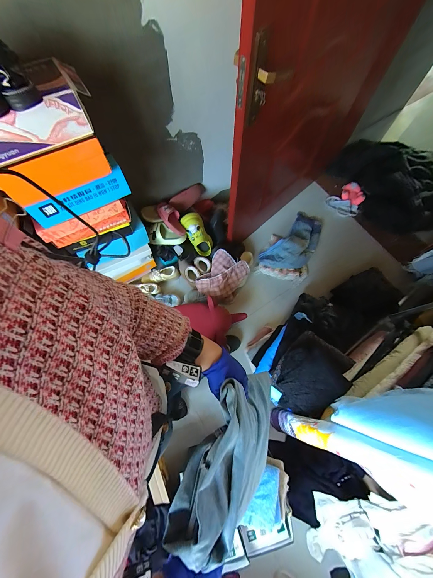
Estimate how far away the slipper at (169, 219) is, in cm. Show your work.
Edges: (160, 203), (184, 234)
True size parallel to the image plane ~ 22.2 cm
Size in pixels = sqrt((184 - 160)**2 + (234 - 203)**2) = 39 px
Focal length ~ 230 px
Distance from the camera = focal length * true size / size in pixels = 230 * 22.2 / 39 = 130.9 cm
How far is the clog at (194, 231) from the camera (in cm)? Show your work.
Edges: (187, 212), (208, 256)
True size parallel to the image plane ~ 28.4 cm
Size in pixels = sqrt((208 - 187)**2 + (256 - 212)**2) = 49 px
Distance from the camera = focal length * true size / size in pixels = 230 * 28.4 / 49 = 133.3 cm
